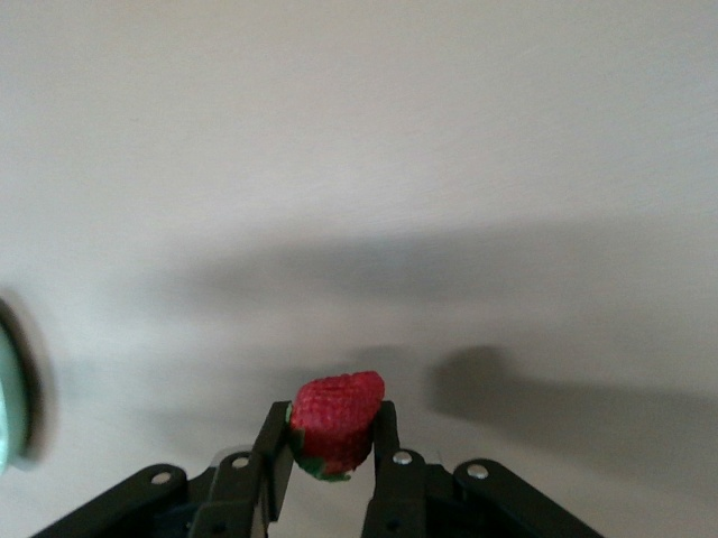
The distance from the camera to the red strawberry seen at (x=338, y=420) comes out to 141 millimeters.
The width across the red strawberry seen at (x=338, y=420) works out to 28 millimeters.
